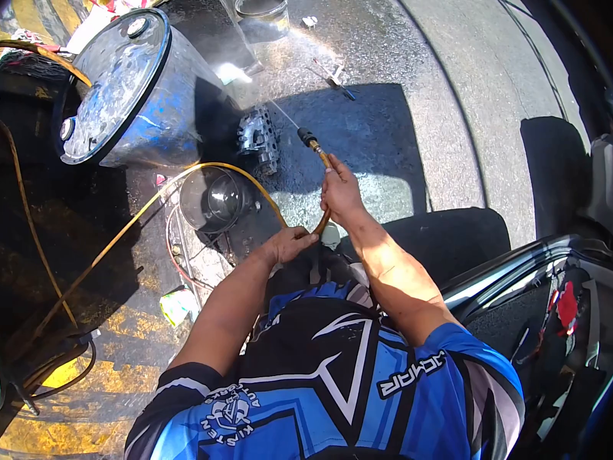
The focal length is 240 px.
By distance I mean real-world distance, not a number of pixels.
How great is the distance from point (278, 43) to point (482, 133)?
1.56 meters

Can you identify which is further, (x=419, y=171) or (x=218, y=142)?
(x=419, y=171)

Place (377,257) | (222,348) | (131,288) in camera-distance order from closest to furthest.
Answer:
(222,348), (377,257), (131,288)

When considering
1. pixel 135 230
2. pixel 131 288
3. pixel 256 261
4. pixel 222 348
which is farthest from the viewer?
pixel 135 230

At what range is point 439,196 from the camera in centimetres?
129.9

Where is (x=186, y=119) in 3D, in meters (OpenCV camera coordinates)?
(-0.370, -0.359, 0.619)

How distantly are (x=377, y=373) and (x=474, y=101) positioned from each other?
193.7 cm

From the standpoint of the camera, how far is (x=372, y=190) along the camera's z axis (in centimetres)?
130.9

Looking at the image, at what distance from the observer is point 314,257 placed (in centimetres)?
129.1

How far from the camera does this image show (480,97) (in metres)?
1.24

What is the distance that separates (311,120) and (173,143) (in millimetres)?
865

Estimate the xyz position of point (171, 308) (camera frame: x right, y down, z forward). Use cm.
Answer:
(-80.8, 47.3, 120.2)

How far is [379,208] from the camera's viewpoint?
4.321 ft

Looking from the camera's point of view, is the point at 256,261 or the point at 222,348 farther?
the point at 256,261

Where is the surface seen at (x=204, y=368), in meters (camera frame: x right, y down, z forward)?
(-0.125, 0.174, 0.239)

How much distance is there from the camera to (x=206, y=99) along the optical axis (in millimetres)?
751

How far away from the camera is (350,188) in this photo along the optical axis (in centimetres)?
42.7

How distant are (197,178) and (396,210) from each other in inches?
43.16

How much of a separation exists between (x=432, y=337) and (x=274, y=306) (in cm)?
36.5

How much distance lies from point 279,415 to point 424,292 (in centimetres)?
29.3

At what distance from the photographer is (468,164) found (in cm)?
127.7

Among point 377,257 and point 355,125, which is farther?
point 355,125

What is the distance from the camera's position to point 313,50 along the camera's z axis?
1.25 m
